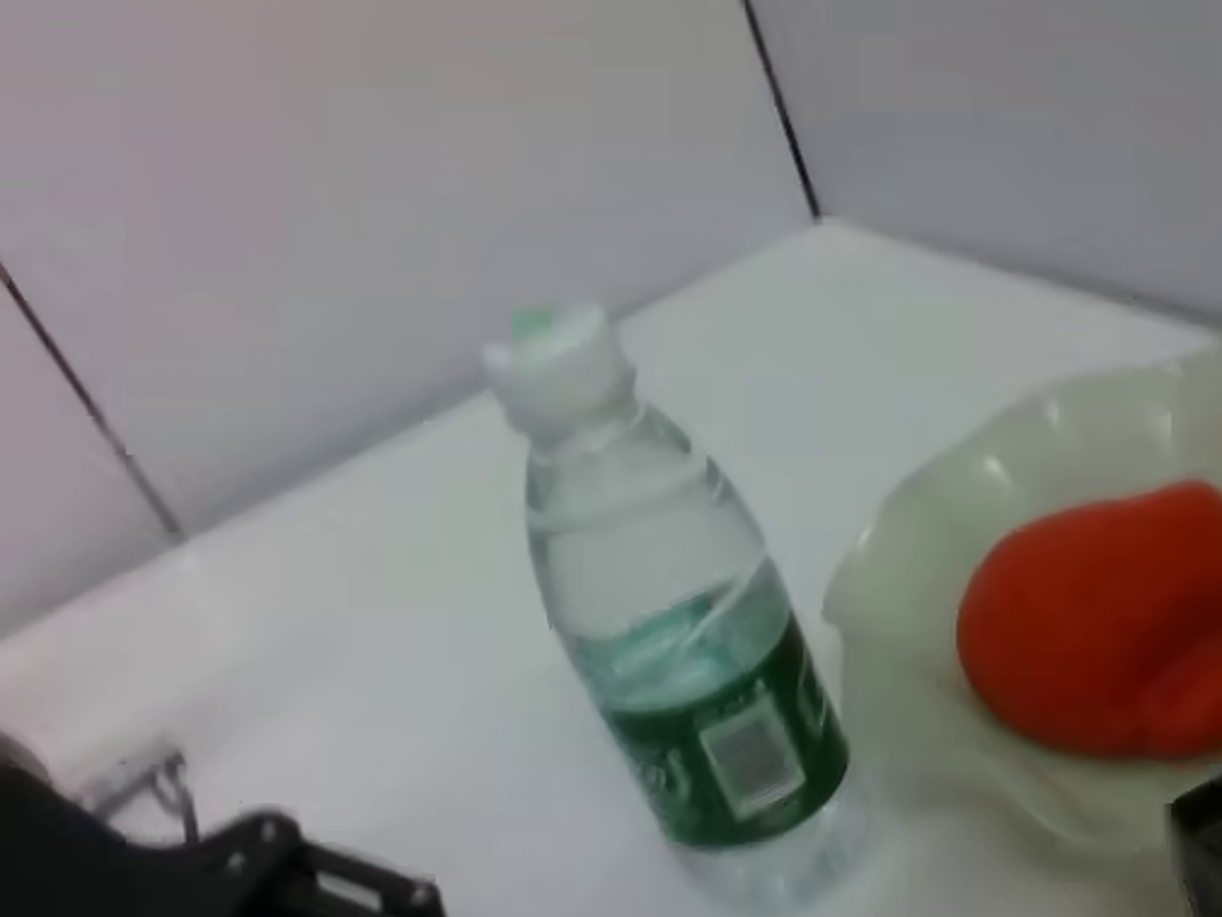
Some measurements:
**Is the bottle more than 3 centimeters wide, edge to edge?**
Yes

